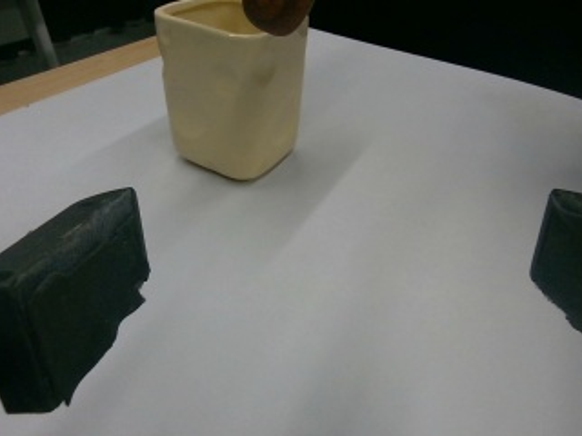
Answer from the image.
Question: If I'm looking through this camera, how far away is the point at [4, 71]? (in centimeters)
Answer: 175.8 cm

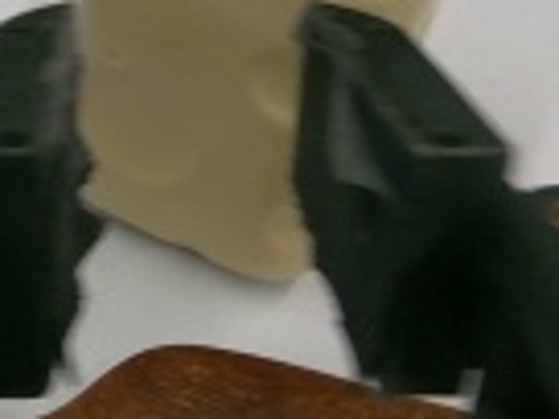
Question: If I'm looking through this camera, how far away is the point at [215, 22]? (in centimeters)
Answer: 18.5 cm

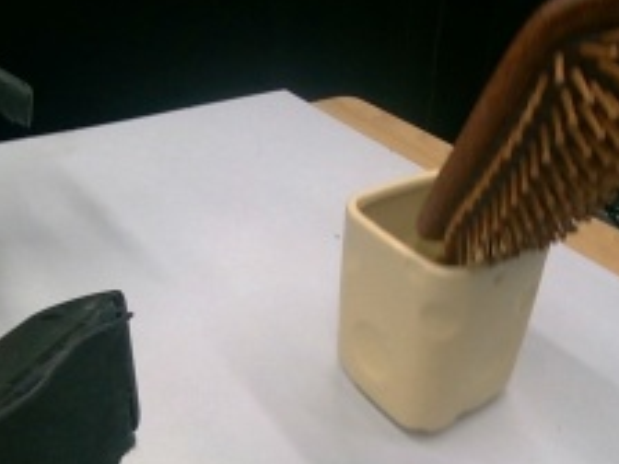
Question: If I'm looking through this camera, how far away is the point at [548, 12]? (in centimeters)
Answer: 17.6 cm

